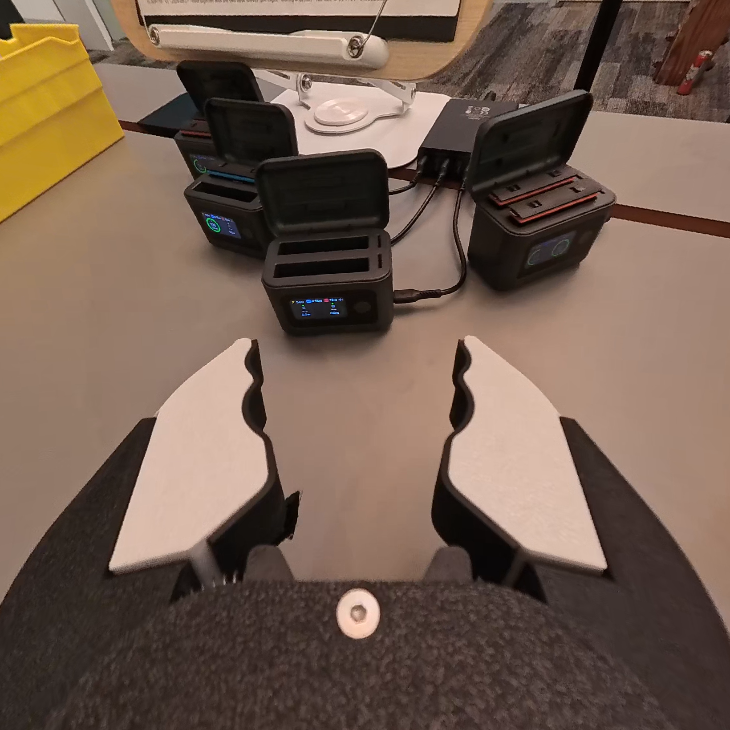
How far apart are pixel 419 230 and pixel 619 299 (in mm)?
150

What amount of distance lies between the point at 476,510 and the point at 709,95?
270.9 centimetres

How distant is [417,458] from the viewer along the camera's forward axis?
192 millimetres

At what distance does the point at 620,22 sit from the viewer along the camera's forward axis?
2.400 meters

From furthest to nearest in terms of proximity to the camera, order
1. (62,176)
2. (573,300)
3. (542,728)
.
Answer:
1. (62,176)
2. (573,300)
3. (542,728)

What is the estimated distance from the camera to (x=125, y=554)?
60 millimetres

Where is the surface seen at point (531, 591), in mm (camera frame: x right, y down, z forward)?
(27, 37, 60)

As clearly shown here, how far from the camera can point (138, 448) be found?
0.079m

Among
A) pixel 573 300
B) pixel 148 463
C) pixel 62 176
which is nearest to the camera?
pixel 148 463

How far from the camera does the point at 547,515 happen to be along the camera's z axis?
6.7 centimetres

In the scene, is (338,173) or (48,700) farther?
(338,173)

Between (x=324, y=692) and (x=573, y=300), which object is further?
(x=573, y=300)

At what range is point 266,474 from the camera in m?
0.074

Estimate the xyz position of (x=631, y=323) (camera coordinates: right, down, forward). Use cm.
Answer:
(16.6, -2.6, 22.6)

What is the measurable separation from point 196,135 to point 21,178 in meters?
0.206

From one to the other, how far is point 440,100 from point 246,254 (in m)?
0.305

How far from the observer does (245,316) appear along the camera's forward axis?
0.846 ft

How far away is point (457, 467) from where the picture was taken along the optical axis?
76mm

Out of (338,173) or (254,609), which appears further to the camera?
(338,173)

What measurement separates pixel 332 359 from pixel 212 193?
0.169 metres

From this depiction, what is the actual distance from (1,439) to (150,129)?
430 millimetres

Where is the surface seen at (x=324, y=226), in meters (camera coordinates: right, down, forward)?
(-0.026, -0.090, 0.231)

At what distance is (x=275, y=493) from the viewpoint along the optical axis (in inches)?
2.90
